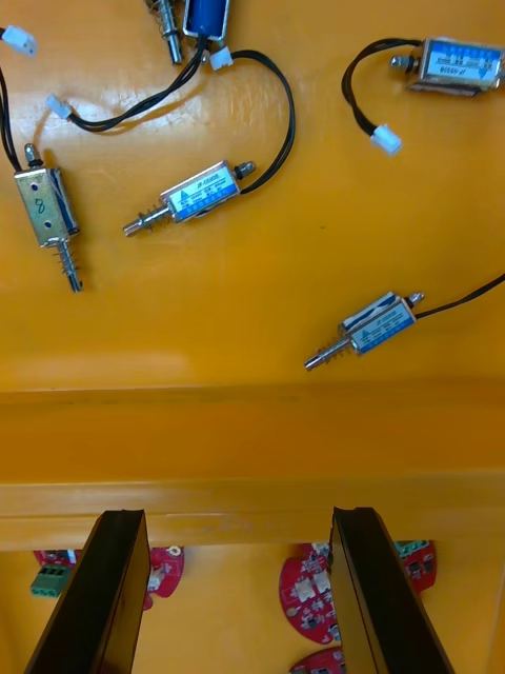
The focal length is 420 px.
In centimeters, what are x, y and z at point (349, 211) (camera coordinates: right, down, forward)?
(4.7, -5.1, 18.1)

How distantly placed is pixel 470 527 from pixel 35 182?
0.690ft

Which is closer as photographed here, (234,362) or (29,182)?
(29,182)

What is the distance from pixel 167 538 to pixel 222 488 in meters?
0.030

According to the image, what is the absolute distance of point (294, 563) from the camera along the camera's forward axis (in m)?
0.219

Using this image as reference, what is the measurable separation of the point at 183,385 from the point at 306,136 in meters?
0.126

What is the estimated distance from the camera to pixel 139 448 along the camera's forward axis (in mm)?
164

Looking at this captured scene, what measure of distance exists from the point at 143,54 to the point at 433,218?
0.458 ft

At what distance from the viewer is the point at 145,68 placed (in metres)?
0.165

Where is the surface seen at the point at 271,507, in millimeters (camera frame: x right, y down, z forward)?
(11, 65, 148)

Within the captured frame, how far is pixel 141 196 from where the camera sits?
17.9 centimetres

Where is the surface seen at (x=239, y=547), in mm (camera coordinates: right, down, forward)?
(-2, 124, 231)

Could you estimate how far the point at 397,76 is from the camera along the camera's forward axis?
16.5cm

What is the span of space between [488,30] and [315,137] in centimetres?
7.7

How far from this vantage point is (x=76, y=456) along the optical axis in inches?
6.32

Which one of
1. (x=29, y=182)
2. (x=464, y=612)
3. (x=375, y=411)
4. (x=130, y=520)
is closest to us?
(x=130, y=520)

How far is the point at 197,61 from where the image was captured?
151mm

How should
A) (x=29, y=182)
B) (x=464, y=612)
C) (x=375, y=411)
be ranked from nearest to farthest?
(x=29, y=182)
(x=375, y=411)
(x=464, y=612)

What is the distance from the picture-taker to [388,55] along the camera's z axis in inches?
6.42

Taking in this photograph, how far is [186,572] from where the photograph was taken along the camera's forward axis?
0.776 ft

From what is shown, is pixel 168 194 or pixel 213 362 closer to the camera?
pixel 168 194

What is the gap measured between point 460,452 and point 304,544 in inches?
4.22

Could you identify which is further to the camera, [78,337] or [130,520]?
[78,337]
